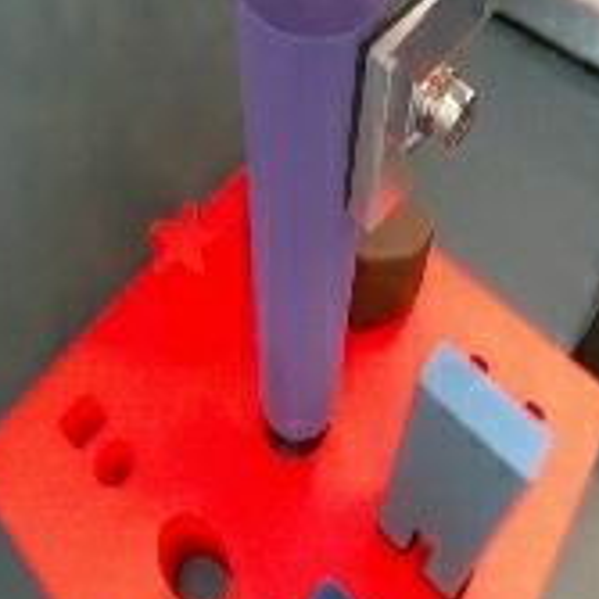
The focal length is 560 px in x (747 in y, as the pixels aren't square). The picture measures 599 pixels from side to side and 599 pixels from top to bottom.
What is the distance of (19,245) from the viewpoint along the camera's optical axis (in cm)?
30.7

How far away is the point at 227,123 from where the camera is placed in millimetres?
381

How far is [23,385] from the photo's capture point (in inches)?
12.25

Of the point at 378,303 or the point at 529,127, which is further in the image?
the point at 529,127

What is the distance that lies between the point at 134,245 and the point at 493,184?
262mm

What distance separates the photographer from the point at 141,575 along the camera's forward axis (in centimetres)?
24.9

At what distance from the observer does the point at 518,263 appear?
389 millimetres

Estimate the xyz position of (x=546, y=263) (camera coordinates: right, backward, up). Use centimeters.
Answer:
(17.0, -38.9, 1.9)

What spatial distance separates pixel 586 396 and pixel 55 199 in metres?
0.298

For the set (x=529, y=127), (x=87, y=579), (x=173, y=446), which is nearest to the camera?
(x=87, y=579)

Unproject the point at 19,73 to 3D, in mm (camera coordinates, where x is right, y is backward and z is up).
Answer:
(-156, -303, 95)

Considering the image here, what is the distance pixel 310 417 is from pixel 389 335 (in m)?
0.084

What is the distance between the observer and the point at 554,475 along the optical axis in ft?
0.889

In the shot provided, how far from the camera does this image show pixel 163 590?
0.246 m

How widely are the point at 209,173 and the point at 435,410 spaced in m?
0.239

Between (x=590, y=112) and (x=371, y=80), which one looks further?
(x=590, y=112)

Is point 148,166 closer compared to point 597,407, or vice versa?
point 597,407

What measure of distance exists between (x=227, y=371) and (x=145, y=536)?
72mm

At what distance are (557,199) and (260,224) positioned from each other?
0.328m

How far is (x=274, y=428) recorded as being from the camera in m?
0.253

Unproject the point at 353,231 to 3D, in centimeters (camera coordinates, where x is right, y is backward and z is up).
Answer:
(1.6, -16.4, 1.5)

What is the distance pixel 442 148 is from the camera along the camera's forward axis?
436mm

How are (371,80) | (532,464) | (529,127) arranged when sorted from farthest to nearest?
1. (529,127)
2. (532,464)
3. (371,80)
